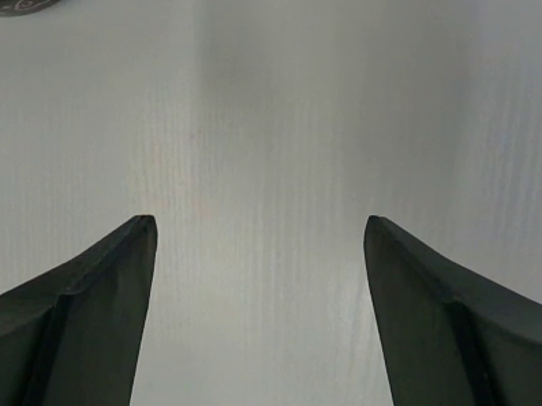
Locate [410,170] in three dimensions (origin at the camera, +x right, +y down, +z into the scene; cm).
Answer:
(6.2, -1.5, 24.0)

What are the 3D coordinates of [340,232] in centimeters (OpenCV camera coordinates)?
(3.2, 1.3, 25.2)

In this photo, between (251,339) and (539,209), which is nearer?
(539,209)

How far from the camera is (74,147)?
267 millimetres

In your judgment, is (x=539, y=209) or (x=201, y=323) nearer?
(x=539, y=209)

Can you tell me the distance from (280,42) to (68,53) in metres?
0.106

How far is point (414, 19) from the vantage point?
8.80 inches

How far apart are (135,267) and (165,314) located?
0.519 ft

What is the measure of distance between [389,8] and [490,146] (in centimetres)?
7.4

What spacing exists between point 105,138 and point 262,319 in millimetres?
119

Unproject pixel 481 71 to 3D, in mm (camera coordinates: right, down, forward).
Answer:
(89, -56, 224)

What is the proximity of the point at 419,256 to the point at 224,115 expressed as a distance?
0.156 m

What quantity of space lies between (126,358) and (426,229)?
6.38 inches

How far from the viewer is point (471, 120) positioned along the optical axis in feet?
0.753

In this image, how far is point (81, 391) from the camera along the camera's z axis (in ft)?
0.304

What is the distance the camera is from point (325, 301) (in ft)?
0.861

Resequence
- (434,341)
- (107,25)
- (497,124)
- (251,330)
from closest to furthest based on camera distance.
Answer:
1. (434,341)
2. (497,124)
3. (107,25)
4. (251,330)

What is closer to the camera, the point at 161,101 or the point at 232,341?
the point at 161,101

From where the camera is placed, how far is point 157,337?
28.4cm

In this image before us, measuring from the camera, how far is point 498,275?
24.4 centimetres

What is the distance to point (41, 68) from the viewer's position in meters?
0.260

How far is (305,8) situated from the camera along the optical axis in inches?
9.07

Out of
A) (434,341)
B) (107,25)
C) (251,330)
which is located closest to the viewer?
(434,341)
